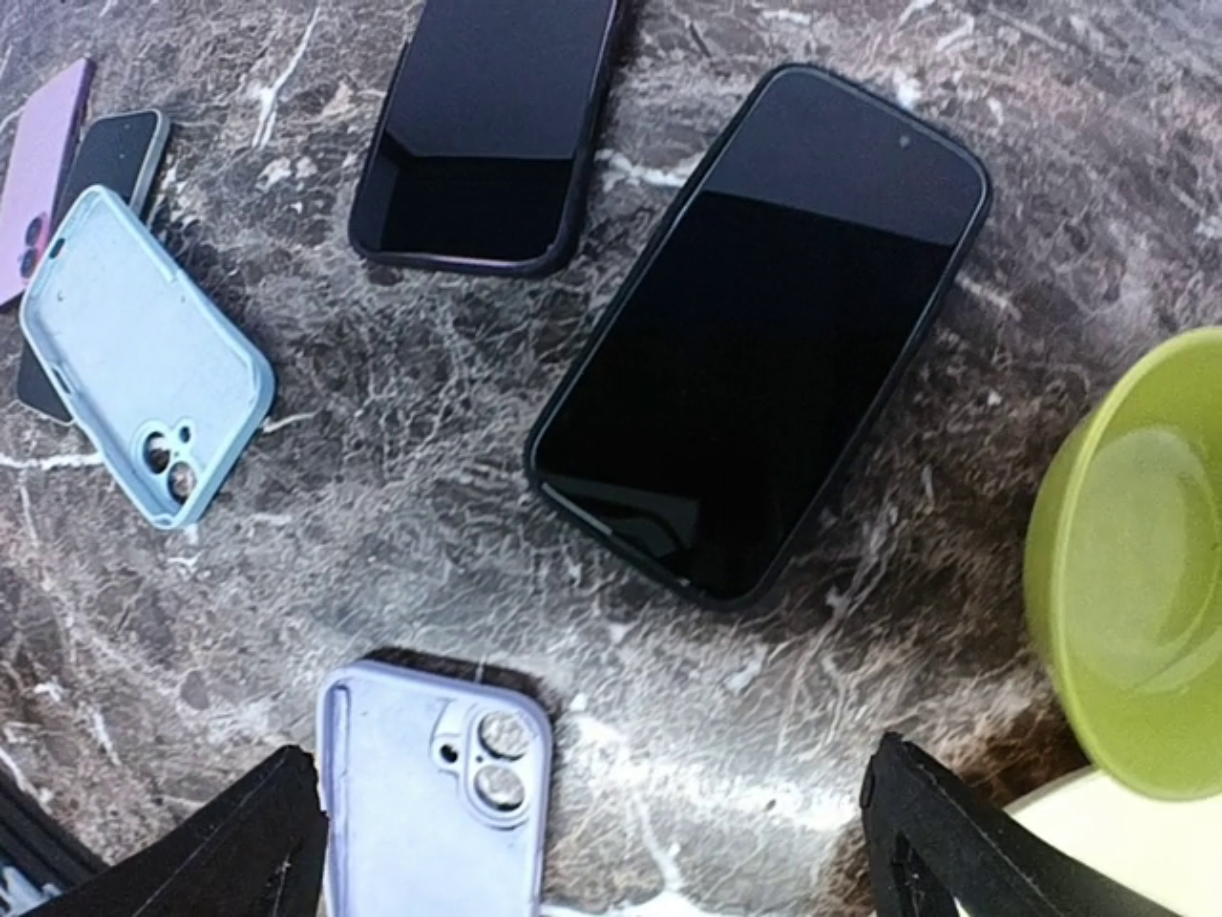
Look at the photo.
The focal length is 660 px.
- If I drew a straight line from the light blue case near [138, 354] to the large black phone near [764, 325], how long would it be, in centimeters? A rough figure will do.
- Approximately 23 cm.
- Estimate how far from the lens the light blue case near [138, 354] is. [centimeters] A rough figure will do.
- It's about 21 cm away.
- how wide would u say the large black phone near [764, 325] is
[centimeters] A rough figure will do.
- 8 cm
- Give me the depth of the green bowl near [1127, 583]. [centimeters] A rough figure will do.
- Around 14 cm.
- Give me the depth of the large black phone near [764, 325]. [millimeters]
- Roughly 164 mm.
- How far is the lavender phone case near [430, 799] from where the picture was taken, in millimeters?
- Around 185 mm.
